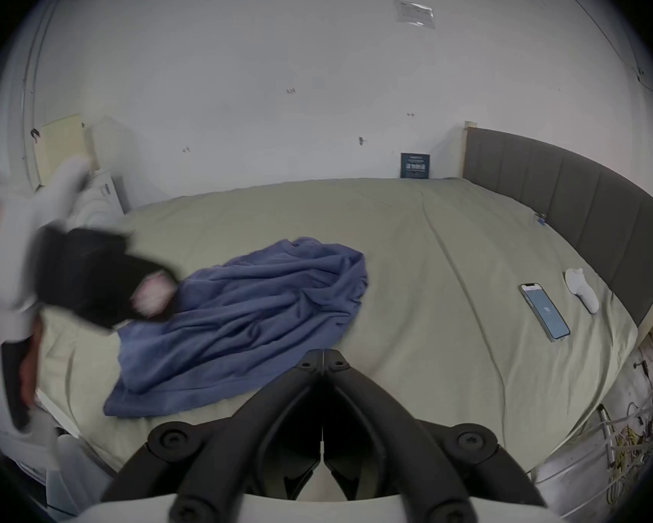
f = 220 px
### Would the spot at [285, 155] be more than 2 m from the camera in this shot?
No.

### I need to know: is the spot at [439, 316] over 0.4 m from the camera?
No.

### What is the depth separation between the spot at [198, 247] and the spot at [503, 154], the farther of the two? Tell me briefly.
About 0.128 m.

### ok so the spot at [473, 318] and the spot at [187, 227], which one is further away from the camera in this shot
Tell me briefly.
It would be the spot at [187, 227].

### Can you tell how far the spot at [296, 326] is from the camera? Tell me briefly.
Roughly 0.289 m from the viewpoint.

